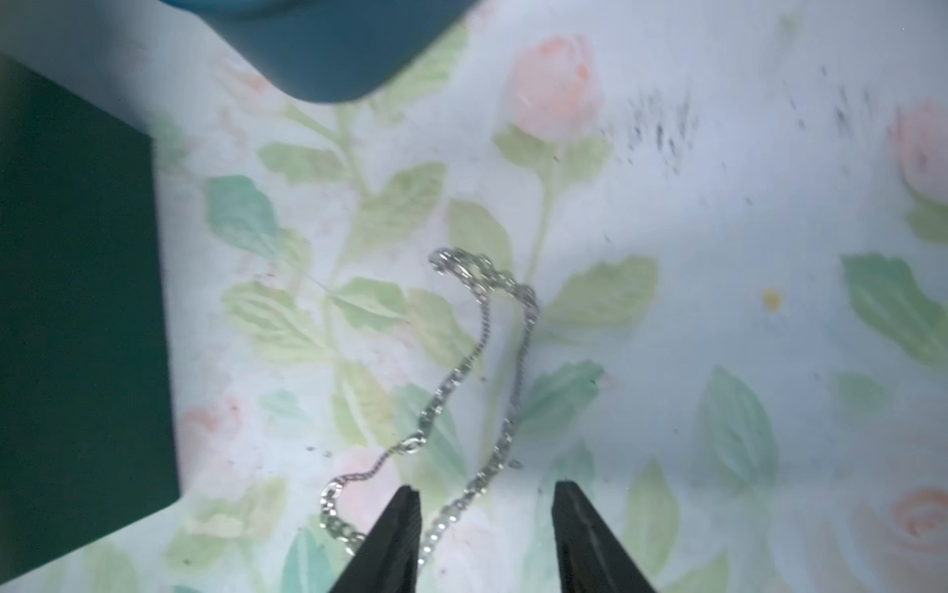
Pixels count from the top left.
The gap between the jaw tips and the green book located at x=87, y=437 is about 15.3 cm.
